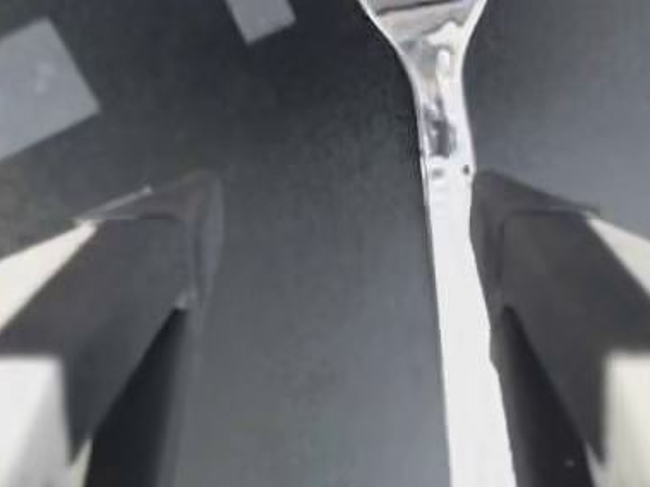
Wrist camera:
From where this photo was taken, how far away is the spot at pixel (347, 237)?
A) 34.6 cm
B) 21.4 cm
B)
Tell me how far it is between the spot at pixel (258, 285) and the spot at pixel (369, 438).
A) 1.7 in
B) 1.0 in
A)
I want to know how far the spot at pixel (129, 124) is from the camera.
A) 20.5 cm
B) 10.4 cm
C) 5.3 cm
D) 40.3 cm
A)
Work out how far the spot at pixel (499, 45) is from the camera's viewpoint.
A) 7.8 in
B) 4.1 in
A)
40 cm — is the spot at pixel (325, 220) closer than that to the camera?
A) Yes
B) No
A)
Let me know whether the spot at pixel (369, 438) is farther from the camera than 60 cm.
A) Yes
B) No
B)
